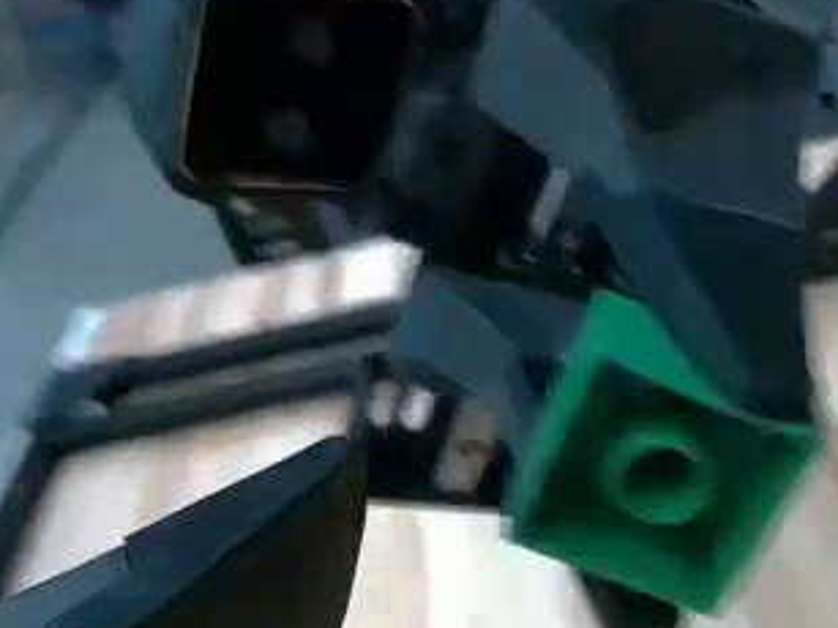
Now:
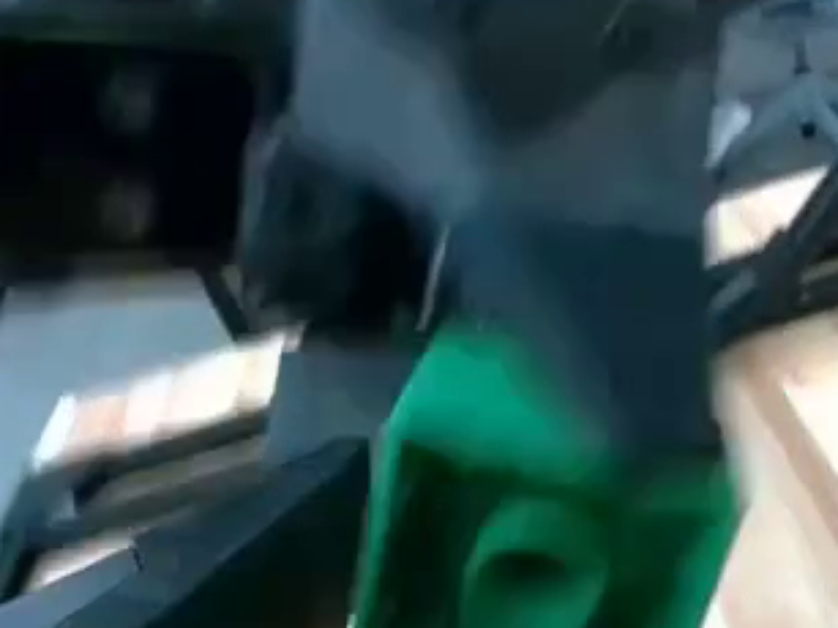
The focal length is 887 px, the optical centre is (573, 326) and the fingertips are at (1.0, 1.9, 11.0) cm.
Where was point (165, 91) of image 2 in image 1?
[339, 28]
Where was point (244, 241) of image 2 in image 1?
[383, 179]
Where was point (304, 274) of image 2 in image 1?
[431, 215]
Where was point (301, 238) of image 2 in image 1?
[444, 183]
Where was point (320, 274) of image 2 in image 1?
[443, 216]
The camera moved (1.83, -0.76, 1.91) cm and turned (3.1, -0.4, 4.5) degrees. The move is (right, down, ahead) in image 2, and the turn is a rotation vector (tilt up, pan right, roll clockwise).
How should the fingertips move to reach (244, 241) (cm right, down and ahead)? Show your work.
In image 1: (383, 179)
Lens distortion: small
Without the rotation = (383, 179) rotated by (-3.1, 0.4, -4.5) degrees = (382, 243)
Parallax in x = 382 − 244 = 138 px
Pixels from centre = 382 − 573 = -191 px
Depth = (focal length × move right − pixels from centre × move ahead) ÷ parallax = (887 × 1.83 − (-191) × 1.91) ÷ 138 = (1623.21 − (-364.81)) ÷ 138 = 1988.02 ÷ 138 = 14.4 cm
Right of the camera = (x − centre x) × depth ÷ focal length = (244 − 573) × 14.4 ÷ 887 = -5.3 cm
Down from the camera = (y − centre y) × depth ÷ focal length = (241 − 326) × 14.4 ÷ 887 = -1.4 cm
Offset = (right, down, depth) − fingertips = (-5.3, -1.4, 14.4) − (1.0, 1.9, 11.0) = (-6.3, -3.3, 3.4) cm
Between the fingers? no
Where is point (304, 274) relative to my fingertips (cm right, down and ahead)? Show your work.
In image 1: (431, 215)
Lens distortion: small
Without the rotation = (431, 215) rotated by (-3.1, 0.4, -4.5) degrees = (432, 275)
Parallax in x = 432 − 304 = 128 px
Pixels from centre = 432 − 573 = -141 px
Depth = (focal length × move right − pixels from centre × move ahead) ÷ parallax = (887 × 1.83 − (-141) × 1.91) ÷ 128 = (1623.21 − (-269.31)) ÷ 128 = 1892.52 ÷ 128 = 14.8 cm
Right of the camera = (x − centre x) × depth ÷ focal length = (304 − 573) × 14.8 ÷ 887 = -4.5 cm
Down from the camera = (y − centre y) × depth ÷ focal length = (274 − 326) × 14.8 ÷ 887 = -0.9 cm
Offset = (right, down, depth) − fingertips = (-4.5, -0.9, 14.8) − (1.0, 1.9, 11.0) = (-5.5, -2.8, 3.8) cm
Between the fingers? no
